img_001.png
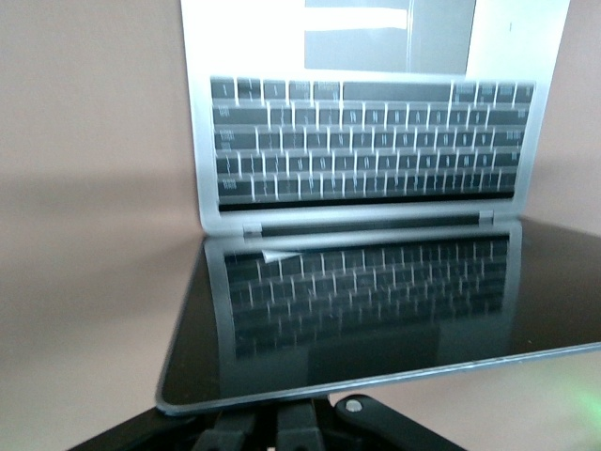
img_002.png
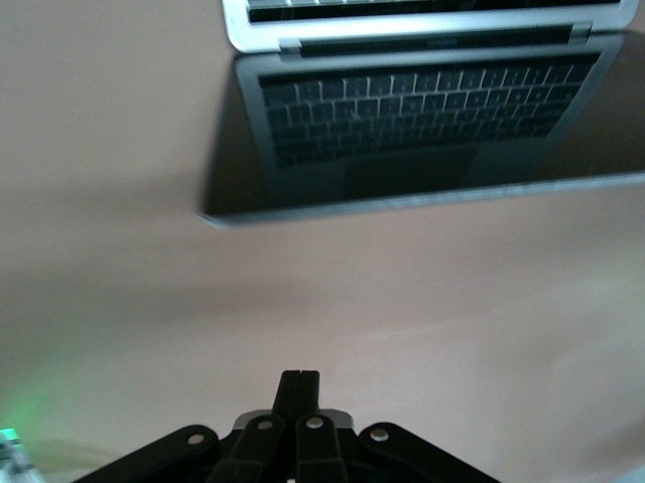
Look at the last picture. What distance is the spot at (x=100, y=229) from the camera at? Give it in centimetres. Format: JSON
{"estimate_cm": 32.0}
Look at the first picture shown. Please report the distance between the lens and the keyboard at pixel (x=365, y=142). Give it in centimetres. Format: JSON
{"estimate_cm": 30.0}
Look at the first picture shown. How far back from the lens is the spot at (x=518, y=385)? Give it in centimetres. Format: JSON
{"estimate_cm": 45.3}
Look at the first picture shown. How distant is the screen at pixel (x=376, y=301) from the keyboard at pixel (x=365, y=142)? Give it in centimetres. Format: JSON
{"estimate_cm": 16.1}
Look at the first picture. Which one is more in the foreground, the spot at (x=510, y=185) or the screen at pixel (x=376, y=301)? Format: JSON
{"estimate": "screen at pixel (x=376, y=301)"}
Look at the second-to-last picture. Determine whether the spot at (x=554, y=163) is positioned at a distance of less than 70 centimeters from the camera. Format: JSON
{"estimate": true}
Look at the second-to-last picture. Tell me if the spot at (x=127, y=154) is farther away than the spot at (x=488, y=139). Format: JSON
{"estimate": false}
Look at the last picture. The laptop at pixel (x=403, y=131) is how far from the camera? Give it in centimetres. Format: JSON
{"estimate_cm": 16.9}
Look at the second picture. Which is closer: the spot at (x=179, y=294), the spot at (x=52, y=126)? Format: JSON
{"estimate": "spot at (x=52, y=126)"}
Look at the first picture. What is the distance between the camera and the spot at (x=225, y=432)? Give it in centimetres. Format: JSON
{"estimate_cm": 9.3}
